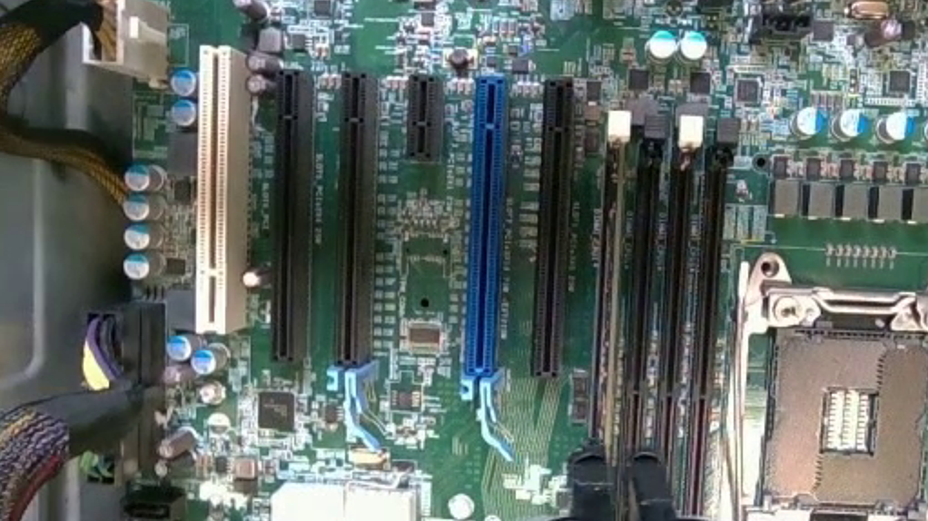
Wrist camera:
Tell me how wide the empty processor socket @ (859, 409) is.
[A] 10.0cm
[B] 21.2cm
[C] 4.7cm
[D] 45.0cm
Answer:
[C]
